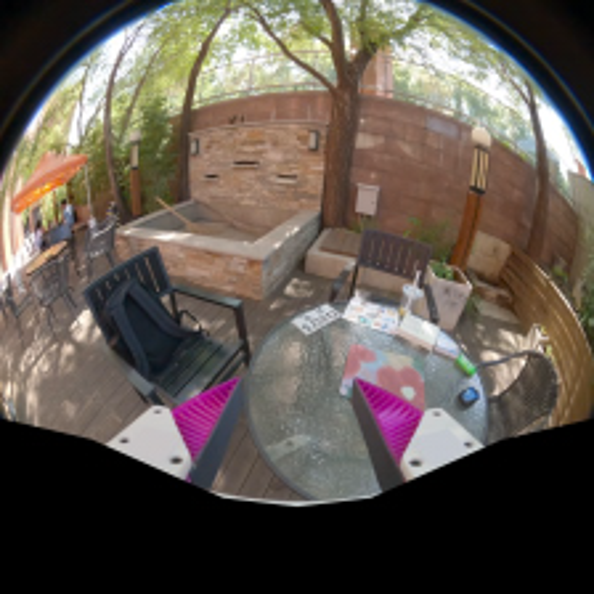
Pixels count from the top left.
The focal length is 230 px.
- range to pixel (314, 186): 3.2 m.
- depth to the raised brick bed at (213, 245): 2.0 m.
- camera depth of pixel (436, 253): 3.2 m.
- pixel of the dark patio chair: (147, 319)
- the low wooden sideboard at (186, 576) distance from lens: Can't see any low wooden sideboard.
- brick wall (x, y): (399, 160)
